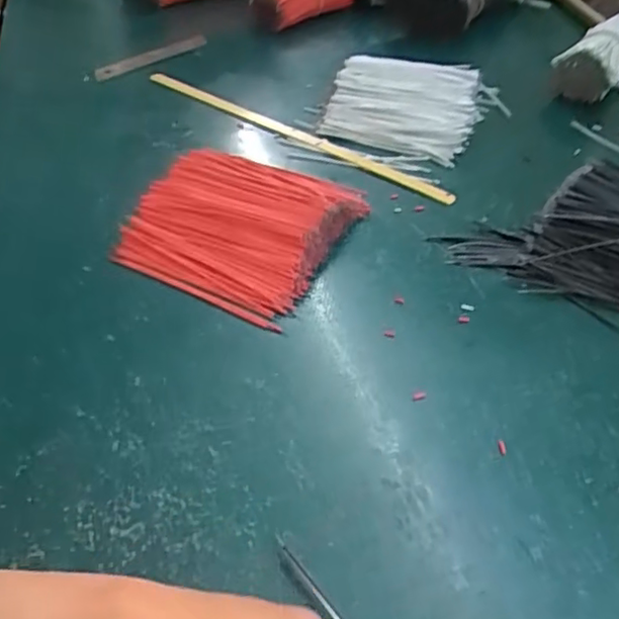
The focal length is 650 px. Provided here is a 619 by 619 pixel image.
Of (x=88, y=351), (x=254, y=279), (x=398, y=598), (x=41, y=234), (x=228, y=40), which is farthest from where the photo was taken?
(x=228, y=40)

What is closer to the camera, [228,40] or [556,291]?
[556,291]

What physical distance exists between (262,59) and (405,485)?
0.365 m

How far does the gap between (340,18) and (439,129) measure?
201 mm

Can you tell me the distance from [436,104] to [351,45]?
149mm

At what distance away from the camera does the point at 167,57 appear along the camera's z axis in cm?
46.4

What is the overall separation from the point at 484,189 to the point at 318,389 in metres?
0.168

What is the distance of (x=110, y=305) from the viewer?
266mm

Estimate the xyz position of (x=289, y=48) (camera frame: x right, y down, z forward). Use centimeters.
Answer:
(-1.5, -19.5, 48.3)

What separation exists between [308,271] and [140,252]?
0.250 feet

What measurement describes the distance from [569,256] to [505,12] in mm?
360

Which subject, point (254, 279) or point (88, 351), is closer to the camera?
point (88, 351)

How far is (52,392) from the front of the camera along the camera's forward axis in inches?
9.14

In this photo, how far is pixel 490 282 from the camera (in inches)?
11.21

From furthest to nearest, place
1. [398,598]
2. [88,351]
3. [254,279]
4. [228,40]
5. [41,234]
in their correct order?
[228,40] > [41,234] > [254,279] > [88,351] > [398,598]

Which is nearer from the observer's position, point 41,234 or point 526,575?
point 526,575

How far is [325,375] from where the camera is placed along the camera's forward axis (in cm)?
24.0

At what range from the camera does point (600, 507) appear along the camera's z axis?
20.1 cm

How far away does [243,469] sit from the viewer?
0.210m

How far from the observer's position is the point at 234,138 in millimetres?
379

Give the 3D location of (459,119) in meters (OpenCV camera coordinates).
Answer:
(0.087, -0.109, 0.373)

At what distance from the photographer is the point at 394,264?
0.292m

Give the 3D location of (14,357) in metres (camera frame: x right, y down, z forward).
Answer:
(-0.110, 0.018, 0.242)
